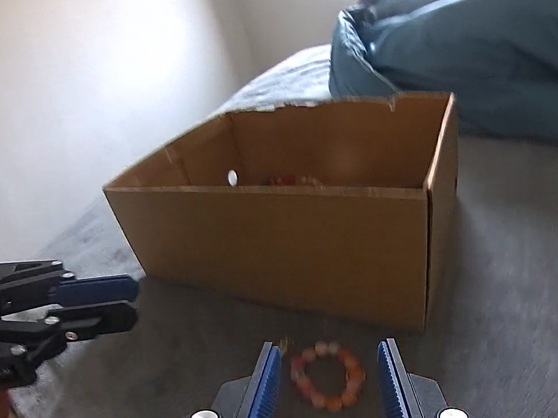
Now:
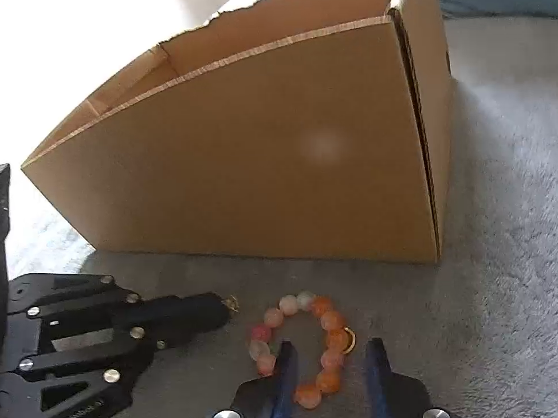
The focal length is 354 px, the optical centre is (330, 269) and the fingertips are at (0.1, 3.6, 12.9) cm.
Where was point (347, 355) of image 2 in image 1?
[358, 382]
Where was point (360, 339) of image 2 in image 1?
[369, 374]
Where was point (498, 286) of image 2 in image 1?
[460, 352]
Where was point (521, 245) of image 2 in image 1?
[480, 328]
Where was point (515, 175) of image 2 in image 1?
[486, 278]
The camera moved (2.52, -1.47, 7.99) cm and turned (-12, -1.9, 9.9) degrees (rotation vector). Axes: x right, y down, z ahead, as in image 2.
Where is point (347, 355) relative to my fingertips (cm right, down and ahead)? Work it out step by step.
Match in image 1: (358, 382)
Lens distortion: small
With the camera's turn undone = (358, 382) rotated by (12, 1.9, -9.9) degrees = (381, 298)
Disparity in y = 298 - 355 = -57 px
Pixels from centre = 298 - 269 = 29 px
Depth = (focal length × move down - pixels from centre × move ahead) / disparity = (354 × (-1.47) - 29 × 7.99) / (-57) = (-520.38 - 231.71) / (-57) = -752.09 / (-57) = 13.2 cm
Right of the camera = (x - centre x) × depth / focal length = (347 - 330) × 13.2 / 354 = 0.6 cm
Down from the camera = (y - centre y) × depth / focal length = (355 - 269) × 13.2 / 354 = 3.2 cm
Offset = (right, down, depth) - fingertips = (0.6, 3.2, 13.2) - (0.1, 3.6, 12.9) = (0.5, -0.4, 0.3) cm
Between the fingers? yes
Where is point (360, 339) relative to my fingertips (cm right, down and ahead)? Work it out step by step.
Match in image 1: (369, 374)
Lens distortion: small
With the camera's turn undone = (369, 374) rotated by (12, 1.9, -9.9) degrees = (390, 289)
Disparity in y = 289 - 339 = -50 px
Pixels from centre = 289 - 269 = 20 px
Depth = (focal length × move down - pixels from centre × move ahead) / disparity = (354 × (-1.47) - 20 × 7.99) / (-50) = (-520.38 - 159.8) / (-50) = -680.18 / (-50) = 13.6 cm
Right of the camera = (x - centre x) × depth / focal length = (360 - 330) × 13.6 / 354 = 1.2 cm
Down from the camera = (y - centre y) × depth / focal length = (339 - 269) × 13.6 / 354 = 2.7 cm
Offset = (right, down, depth) - fingertips = (1.2, 2.7, 13.6) - (0.1, 3.6, 12.9) = (1.1, -0.9, 0.7) cm
Between the fingers? maybe
